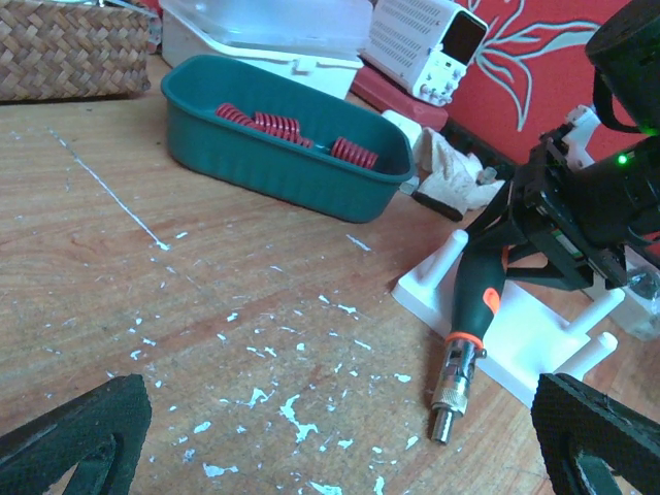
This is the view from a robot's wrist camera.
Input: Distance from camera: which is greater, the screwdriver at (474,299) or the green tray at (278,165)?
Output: the green tray
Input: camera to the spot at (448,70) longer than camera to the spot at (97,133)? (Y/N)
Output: Y
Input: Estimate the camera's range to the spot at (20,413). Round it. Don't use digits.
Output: seven inches
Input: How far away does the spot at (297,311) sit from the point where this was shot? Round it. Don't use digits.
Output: eleven inches
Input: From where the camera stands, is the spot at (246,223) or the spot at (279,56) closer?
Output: the spot at (246,223)
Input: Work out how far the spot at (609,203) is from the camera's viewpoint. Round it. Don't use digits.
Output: ten inches
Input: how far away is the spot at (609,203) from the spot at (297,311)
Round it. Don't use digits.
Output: eight inches
